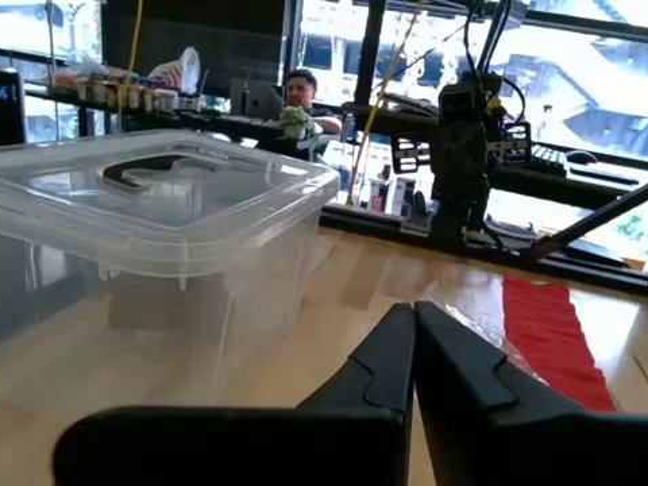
Looking through the camera, point <643, 105> is about 2299 millimetres away.
Looking through the camera, point <547, 366> is about 410 millimetres away.
Looking through the camera, point <169, 22> is about 3256 millimetres away.
Looking through the camera, point <300, 338> is about 388 millimetres away.
Looking through the camera, point <548, 354> is about 432 millimetres away.
